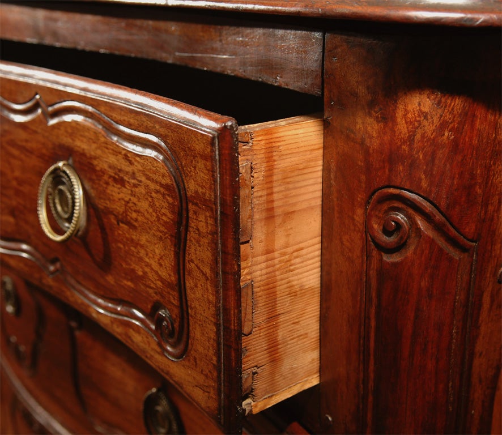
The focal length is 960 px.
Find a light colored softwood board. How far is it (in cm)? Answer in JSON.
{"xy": [282, 258], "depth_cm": 64.5}
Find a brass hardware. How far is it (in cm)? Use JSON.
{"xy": [62, 201], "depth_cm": 73.6}
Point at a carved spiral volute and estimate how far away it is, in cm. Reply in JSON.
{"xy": [389, 229], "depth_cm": 61.5}
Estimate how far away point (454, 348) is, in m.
0.627
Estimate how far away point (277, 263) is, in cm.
64.2
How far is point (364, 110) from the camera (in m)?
0.608
